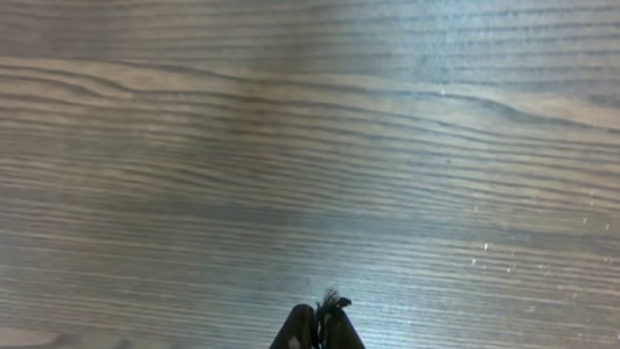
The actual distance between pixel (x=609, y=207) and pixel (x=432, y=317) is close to 0.112 metres.
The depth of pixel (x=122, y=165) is 0.239 metres.
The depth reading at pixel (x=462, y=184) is 0.228 metres.
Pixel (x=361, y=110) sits 0.222 metres from the camera.
